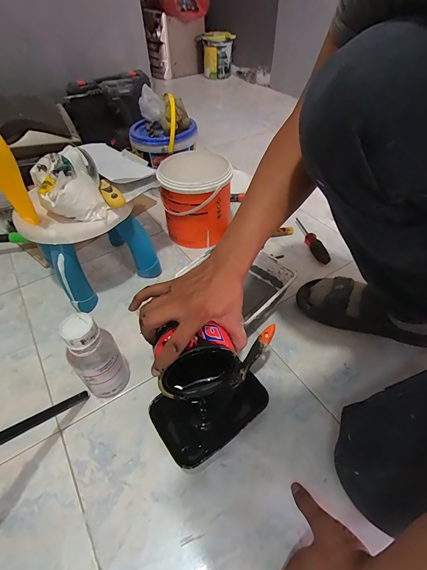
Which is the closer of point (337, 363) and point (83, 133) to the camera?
point (337, 363)

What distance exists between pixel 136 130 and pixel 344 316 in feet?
2.537

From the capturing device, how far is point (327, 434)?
490 mm

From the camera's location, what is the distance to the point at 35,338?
0.615 m

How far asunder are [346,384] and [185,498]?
0.328m

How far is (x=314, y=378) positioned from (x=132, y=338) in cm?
36.4

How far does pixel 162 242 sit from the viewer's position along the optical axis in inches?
32.57

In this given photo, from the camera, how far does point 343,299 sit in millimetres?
597

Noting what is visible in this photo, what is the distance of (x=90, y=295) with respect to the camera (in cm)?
65.5

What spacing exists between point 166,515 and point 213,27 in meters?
2.349

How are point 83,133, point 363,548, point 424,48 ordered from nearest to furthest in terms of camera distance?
point 424,48, point 363,548, point 83,133

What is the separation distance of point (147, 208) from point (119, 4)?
31.28 inches

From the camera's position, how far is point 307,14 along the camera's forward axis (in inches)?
57.74

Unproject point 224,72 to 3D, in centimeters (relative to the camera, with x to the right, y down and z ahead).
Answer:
(6.7, -132.1, 186.2)

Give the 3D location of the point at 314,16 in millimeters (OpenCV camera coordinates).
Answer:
(494, -1316, 1472)

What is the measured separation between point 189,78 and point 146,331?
2056 millimetres

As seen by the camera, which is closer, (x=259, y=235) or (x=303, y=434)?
(x=259, y=235)

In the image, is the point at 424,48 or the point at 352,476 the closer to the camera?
the point at 424,48

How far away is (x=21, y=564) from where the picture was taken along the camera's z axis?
38.6 centimetres

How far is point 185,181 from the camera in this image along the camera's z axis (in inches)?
26.91

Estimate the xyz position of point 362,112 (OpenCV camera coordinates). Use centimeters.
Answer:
(12.4, -14.3, 24.9)

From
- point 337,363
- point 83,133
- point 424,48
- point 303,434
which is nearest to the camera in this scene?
point 424,48

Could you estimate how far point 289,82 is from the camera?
1.646 m
